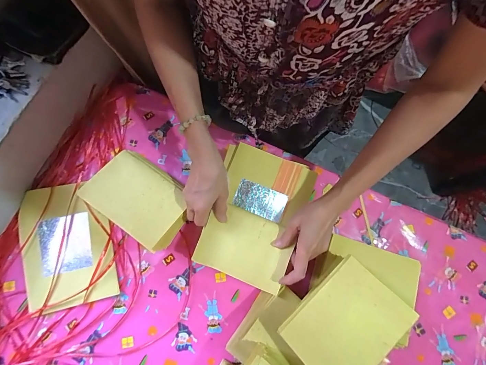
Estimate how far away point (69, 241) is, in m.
0.531
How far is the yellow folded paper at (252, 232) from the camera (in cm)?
49.6
